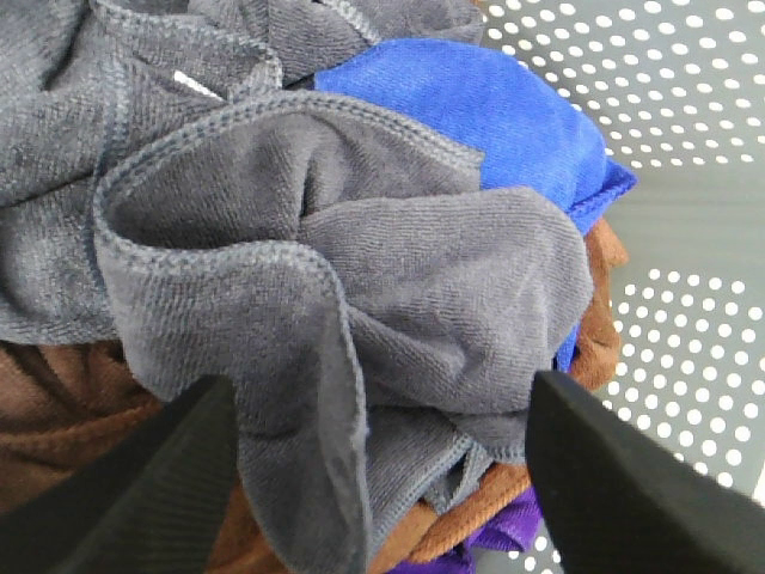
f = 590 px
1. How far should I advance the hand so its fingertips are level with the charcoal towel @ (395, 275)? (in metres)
0.077 m.
